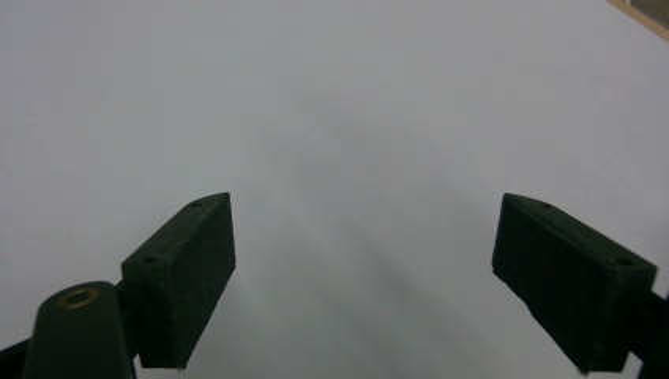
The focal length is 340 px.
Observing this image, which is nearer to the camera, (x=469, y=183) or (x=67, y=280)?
(x=67, y=280)

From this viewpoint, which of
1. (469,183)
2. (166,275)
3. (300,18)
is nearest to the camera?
(166,275)

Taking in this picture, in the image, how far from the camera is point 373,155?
0.155 m

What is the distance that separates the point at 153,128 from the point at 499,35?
21.8 centimetres

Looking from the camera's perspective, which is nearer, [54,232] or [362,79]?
[54,232]

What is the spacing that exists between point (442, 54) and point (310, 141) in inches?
4.26

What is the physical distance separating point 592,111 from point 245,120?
210 millimetres

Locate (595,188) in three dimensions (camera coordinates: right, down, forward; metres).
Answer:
(0.138, 0.000, 0.180)

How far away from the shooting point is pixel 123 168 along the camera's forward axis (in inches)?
4.86

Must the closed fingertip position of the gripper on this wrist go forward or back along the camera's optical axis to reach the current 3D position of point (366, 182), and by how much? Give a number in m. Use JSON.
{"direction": "forward", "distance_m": 0.035}

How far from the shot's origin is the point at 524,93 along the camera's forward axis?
0.203m

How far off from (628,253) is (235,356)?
0.342 feet

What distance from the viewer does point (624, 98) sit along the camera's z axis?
0.226m

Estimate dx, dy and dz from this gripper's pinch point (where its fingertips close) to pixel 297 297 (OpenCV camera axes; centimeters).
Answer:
(-2.1, 3.1, 0.6)

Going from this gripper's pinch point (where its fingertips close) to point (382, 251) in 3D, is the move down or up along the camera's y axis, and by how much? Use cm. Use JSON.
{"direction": "down", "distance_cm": 1.8}

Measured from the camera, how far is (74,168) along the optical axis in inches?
4.67

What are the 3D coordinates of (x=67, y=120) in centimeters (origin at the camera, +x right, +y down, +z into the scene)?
(-10.0, -2.5, 12.7)

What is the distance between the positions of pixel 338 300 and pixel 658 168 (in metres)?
0.212

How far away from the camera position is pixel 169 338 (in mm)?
65

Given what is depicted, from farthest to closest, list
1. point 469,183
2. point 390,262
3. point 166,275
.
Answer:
point 469,183, point 390,262, point 166,275

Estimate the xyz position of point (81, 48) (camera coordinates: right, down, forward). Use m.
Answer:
(-0.107, -0.060, 0.144)

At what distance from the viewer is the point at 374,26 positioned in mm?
200

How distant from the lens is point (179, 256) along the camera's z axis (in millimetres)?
66

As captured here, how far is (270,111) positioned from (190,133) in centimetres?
3.5

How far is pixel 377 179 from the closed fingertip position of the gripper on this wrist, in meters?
0.040

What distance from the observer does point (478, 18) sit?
0.758 ft

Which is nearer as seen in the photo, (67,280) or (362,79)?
(67,280)
